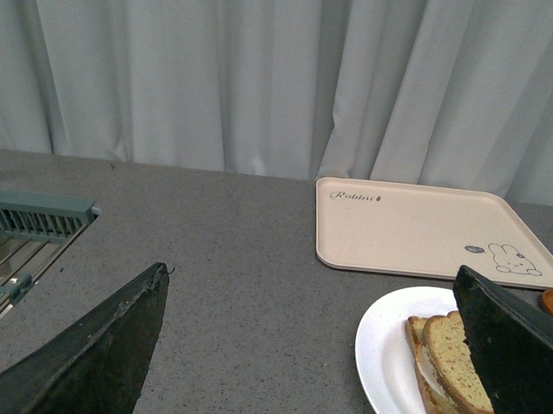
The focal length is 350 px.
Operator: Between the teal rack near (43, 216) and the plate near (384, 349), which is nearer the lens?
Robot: the plate
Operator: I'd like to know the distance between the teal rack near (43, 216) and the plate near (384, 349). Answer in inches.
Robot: ~24.0 inches
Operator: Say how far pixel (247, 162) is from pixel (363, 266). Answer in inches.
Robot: ~13.7 inches
